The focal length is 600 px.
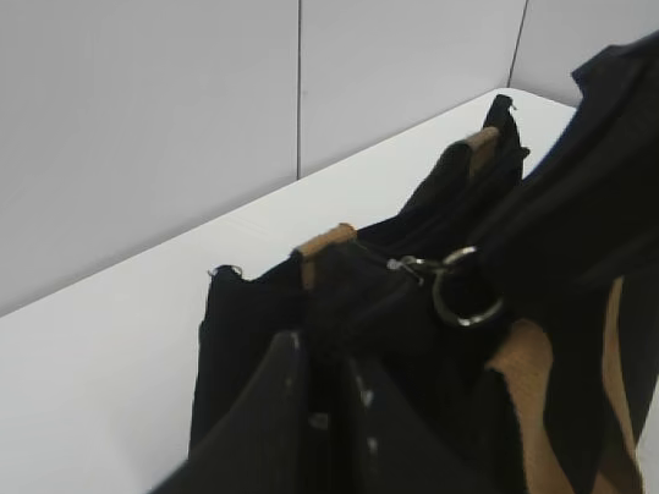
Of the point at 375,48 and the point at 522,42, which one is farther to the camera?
the point at 522,42

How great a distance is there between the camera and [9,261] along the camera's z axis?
0.44 m

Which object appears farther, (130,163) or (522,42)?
(522,42)

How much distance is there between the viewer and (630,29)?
2.284 ft

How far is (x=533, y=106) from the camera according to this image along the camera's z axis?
2.536 feet

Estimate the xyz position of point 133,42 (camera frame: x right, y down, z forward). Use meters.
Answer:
(-0.142, -0.148, 0.426)

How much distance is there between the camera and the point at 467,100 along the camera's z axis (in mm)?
790

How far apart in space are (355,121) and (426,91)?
0.12m

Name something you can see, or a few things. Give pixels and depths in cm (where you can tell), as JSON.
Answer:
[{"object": "grey wall", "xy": [102, 125], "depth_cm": 44.1}, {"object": "silver ring", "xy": [467, 296]}]

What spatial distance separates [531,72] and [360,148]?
30.2 centimetres

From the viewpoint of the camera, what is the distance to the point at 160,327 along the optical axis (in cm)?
44.3

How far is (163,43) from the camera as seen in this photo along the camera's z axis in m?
0.44

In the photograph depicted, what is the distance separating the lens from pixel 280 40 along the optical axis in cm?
52.1

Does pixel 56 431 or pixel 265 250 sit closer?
pixel 56 431

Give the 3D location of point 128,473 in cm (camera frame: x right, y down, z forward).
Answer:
(-11.6, 13.1, 35.3)

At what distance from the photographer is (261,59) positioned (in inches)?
20.29

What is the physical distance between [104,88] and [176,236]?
0.15 m

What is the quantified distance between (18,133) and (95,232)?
0.350 ft
